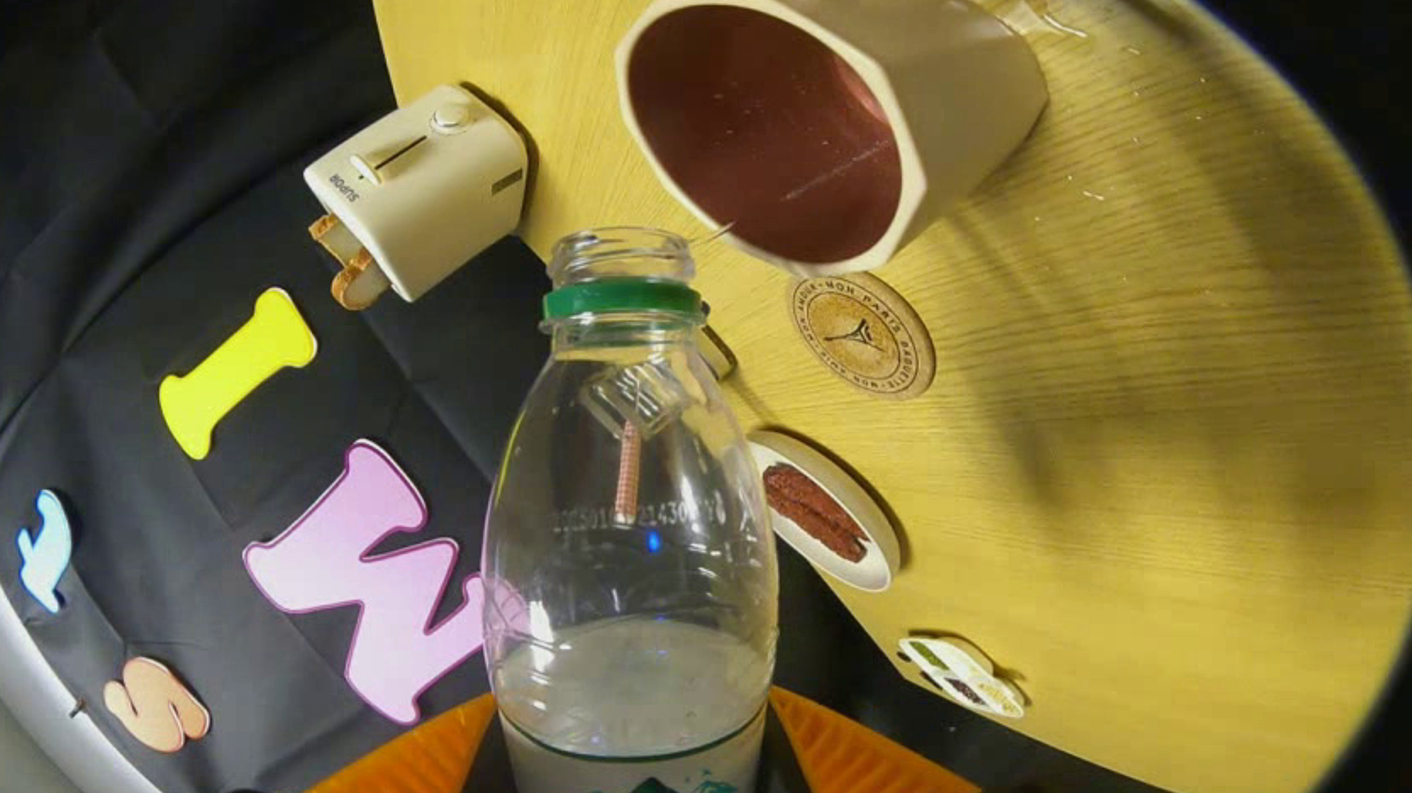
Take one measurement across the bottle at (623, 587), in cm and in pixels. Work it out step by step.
Real size ≈ 5.5 cm
Edge pixels: (487, 587), (777, 587)
Size in pixels = 777 - 487 = 290 px
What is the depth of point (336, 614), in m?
0.628
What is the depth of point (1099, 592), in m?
0.245
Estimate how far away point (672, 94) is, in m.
0.120
